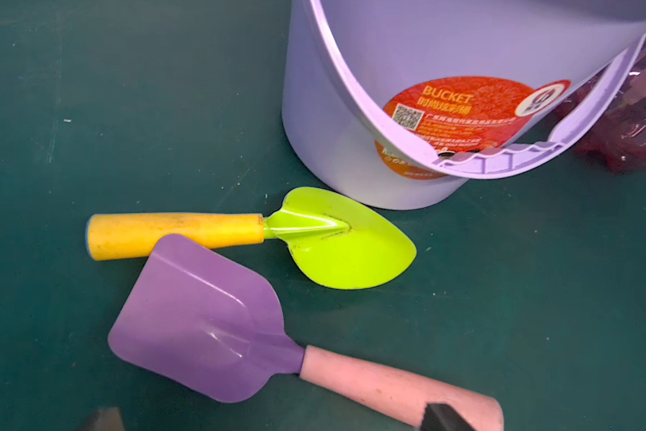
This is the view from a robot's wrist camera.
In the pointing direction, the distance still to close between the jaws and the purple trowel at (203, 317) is 9.2 centimeters.
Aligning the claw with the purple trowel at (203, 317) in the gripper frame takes 3.8 centimeters to the left and 5.7 centimeters down.
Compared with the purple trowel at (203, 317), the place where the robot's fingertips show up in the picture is lower.
